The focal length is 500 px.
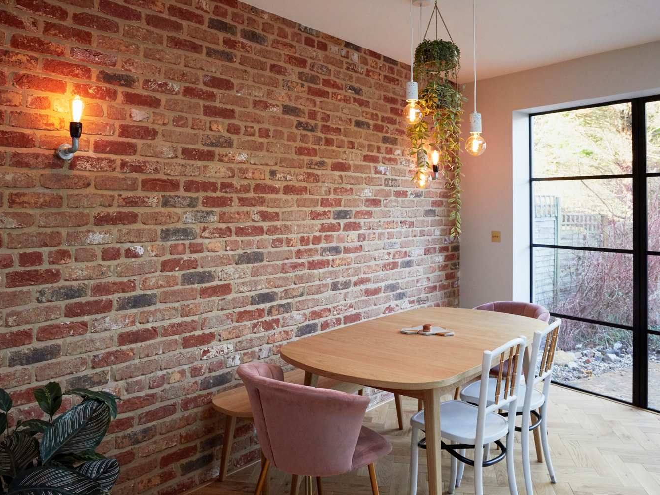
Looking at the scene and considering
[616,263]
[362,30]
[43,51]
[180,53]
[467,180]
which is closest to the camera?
[43,51]

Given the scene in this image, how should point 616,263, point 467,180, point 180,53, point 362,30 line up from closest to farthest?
1. point 180,53
2. point 362,30
3. point 616,263
4. point 467,180

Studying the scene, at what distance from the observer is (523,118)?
14.2 ft

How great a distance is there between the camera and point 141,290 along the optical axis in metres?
2.45

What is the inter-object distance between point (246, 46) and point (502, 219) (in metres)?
2.64

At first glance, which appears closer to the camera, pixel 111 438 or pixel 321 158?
pixel 111 438

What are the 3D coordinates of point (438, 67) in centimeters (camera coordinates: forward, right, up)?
(277, 61, 101)

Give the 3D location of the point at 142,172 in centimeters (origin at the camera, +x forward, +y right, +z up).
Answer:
(244, -91, 37)

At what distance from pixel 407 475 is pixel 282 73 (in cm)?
248

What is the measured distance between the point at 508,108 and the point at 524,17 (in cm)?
133

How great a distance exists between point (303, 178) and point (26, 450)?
6.78 ft

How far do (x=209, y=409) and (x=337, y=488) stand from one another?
82 centimetres

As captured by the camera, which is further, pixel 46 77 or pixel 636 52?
pixel 636 52

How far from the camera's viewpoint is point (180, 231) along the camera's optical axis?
259 cm

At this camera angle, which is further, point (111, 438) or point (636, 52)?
point (636, 52)

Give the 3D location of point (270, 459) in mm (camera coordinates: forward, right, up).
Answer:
(2023, -240, -856)

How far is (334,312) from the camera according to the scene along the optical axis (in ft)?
11.4

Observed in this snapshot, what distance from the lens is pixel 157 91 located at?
249cm

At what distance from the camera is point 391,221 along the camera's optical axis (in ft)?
12.9

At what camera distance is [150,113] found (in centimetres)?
247

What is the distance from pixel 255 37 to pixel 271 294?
1515 mm

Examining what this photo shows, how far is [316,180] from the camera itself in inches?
131

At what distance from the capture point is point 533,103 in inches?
161
